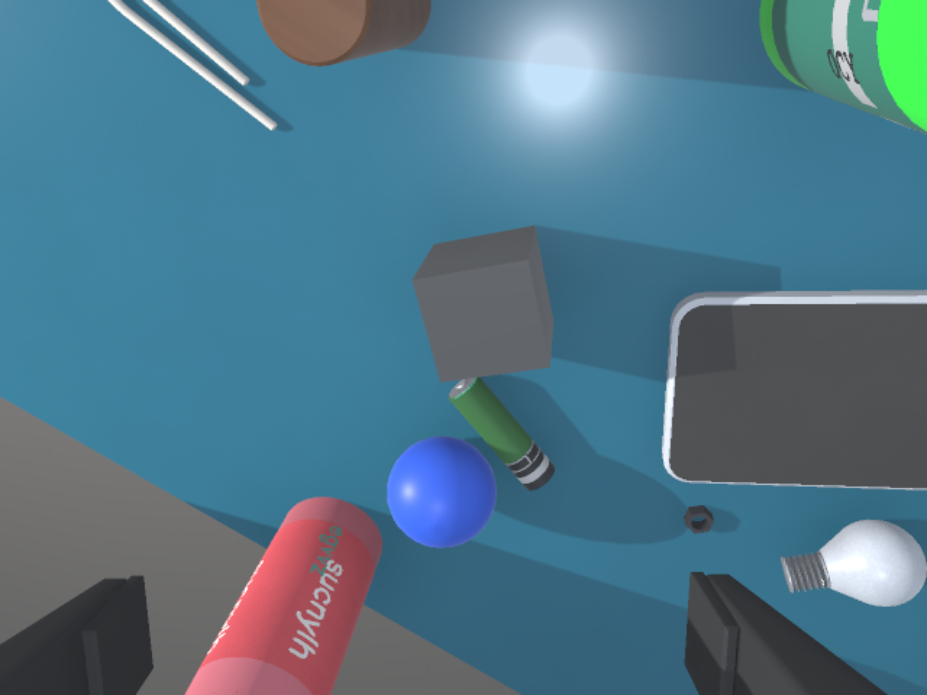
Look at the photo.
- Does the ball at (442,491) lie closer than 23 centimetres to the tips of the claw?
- yes
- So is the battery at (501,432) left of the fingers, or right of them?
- right
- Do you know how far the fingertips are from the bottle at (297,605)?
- 15.0 centimetres
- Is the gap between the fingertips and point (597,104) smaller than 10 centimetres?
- no
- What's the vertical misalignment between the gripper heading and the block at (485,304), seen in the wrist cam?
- 4.0 centimetres up
